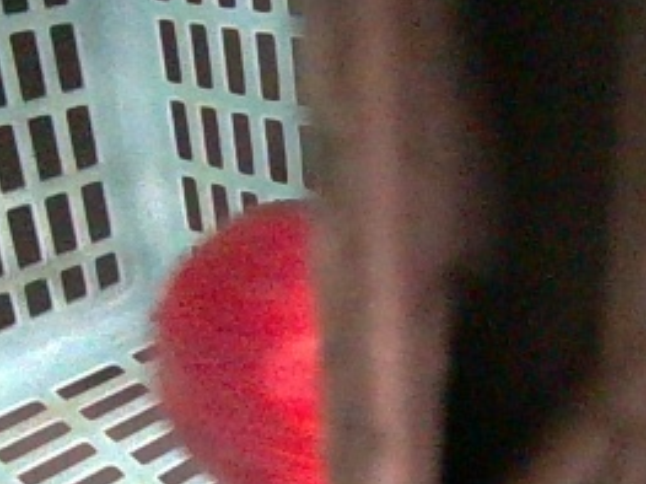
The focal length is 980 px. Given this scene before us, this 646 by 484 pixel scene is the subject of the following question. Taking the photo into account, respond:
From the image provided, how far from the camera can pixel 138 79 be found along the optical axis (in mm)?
329

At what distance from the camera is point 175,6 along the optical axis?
314mm

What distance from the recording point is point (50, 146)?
322 mm

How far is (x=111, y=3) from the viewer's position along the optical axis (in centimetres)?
31.8

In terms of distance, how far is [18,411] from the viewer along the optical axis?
0.322 m

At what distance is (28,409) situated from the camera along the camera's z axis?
0.323 metres

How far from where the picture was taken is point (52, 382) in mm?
329

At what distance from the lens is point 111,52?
0.324m

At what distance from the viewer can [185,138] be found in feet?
1.090
